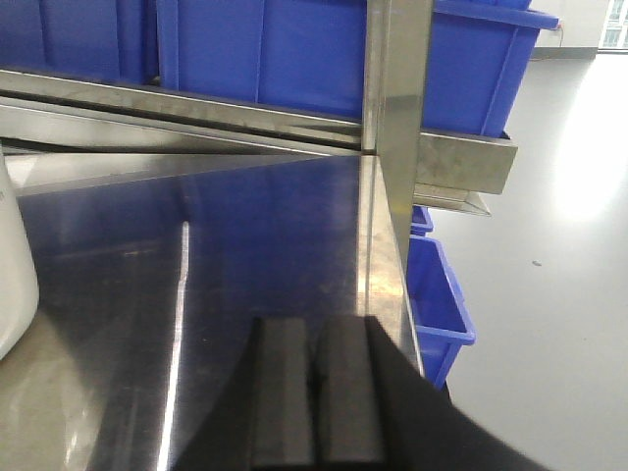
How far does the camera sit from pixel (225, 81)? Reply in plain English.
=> About 57.9 cm.
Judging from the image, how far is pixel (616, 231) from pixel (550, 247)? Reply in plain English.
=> Somewhere around 37.5 cm.
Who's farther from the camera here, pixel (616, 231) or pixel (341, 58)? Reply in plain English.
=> Pixel (616, 231) is deeper.
